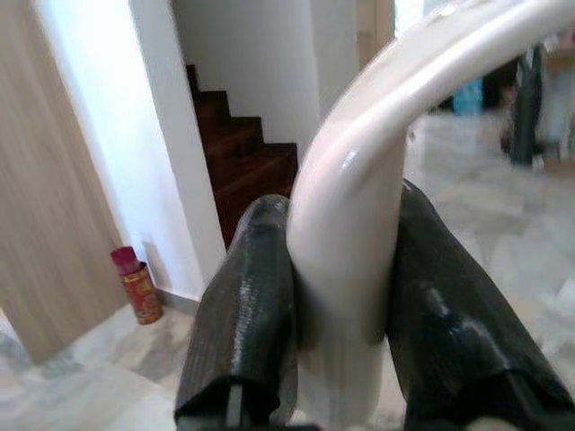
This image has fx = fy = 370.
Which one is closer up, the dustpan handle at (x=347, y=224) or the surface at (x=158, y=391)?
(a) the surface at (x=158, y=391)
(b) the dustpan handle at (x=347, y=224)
b
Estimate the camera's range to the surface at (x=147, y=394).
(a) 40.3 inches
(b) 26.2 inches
a
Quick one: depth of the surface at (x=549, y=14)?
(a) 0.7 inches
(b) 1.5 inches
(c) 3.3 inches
c
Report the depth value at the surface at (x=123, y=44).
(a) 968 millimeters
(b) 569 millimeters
a
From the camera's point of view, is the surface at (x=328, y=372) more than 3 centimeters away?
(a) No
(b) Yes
b
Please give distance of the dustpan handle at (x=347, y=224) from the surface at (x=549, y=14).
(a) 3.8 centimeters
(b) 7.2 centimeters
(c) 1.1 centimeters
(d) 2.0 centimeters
b
